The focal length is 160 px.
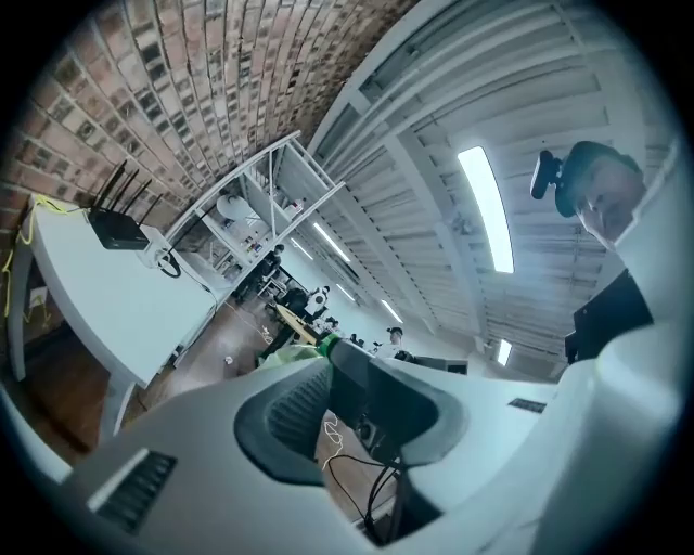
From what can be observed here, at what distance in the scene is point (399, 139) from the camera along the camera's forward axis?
129.8 cm

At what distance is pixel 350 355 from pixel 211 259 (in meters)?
2.213

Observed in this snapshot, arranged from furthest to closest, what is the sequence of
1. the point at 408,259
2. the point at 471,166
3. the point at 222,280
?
the point at 408,259
the point at 222,280
the point at 471,166

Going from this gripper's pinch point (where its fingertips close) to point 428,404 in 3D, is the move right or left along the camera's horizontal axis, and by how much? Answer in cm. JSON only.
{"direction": "right", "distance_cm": 3.1}

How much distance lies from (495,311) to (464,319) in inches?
43.49

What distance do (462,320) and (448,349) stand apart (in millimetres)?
1035

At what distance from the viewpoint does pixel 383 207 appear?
276.4cm

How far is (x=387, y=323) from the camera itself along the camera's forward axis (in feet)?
17.231

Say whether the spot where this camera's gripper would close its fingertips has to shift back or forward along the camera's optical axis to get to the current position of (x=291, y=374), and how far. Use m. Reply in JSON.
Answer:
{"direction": "back", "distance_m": 0.030}

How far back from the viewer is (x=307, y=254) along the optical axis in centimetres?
477.6

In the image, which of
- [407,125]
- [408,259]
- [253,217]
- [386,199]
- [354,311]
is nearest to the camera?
[407,125]

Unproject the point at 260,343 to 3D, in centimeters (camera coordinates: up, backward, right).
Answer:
(-125.2, -261.2, -149.2)

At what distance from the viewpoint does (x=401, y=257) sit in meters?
3.603

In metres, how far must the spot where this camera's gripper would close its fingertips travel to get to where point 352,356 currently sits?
0.030

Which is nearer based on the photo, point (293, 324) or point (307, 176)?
point (307, 176)

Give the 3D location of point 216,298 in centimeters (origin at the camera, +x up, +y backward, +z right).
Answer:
(-14.9, -80.6, -74.4)

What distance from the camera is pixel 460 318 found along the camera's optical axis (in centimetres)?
374.1

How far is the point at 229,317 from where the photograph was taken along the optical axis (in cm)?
250.1

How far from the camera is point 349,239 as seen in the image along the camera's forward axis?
4.521m

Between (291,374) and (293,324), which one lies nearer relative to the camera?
(291,374)

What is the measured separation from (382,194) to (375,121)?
1.373m

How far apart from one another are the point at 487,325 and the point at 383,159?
407.8cm

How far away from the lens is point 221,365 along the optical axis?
4.496 ft

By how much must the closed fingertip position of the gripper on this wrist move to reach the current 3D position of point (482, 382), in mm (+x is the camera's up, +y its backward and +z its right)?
(-1, 51, 61)

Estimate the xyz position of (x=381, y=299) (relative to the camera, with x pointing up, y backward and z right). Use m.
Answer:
(-0.867, -5.199, 1.180)

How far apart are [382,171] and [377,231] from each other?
4.569 ft

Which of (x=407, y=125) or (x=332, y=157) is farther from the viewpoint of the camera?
(x=332, y=157)
